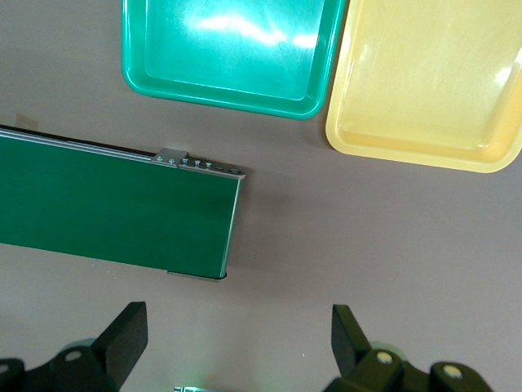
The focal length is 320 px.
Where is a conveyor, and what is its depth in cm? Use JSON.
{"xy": [113, 204], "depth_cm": 40.0}
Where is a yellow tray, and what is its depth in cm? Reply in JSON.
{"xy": [423, 81], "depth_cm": 40.5}
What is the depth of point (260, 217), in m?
0.484
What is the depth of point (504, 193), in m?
0.469
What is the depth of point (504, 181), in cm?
46.2
